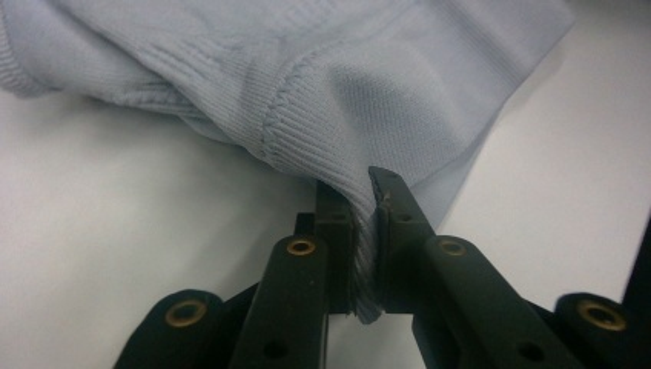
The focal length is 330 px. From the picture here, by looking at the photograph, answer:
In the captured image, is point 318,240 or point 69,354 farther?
point 69,354

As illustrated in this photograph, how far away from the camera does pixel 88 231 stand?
113 millimetres

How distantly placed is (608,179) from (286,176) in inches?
5.42

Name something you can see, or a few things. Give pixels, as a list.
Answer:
- garment [323,85]

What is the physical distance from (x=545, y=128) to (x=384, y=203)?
0.108 meters

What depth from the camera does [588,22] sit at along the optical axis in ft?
0.588

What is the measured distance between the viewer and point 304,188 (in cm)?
11.4

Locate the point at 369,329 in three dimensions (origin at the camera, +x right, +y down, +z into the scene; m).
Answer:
(0.014, 0.048, 0.110)

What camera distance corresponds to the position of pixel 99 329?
102 mm

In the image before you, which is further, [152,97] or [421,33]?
[421,33]

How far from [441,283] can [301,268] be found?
27 mm

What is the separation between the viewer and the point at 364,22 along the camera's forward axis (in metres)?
0.155

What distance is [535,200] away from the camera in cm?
13.5

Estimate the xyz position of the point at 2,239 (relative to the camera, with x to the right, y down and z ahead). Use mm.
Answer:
(-107, 18, 110)

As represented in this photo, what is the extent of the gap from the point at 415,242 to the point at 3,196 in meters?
0.138

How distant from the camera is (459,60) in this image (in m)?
0.157

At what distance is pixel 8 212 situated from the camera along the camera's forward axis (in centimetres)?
11.3
